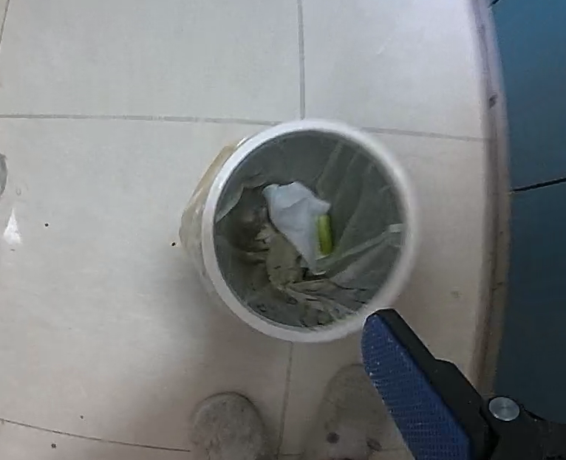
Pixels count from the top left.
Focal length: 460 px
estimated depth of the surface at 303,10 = 757 mm
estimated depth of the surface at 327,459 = 667 mm
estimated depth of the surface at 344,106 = 764 mm
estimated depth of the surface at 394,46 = 777 mm
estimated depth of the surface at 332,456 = 666 mm
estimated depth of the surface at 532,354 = 596 mm
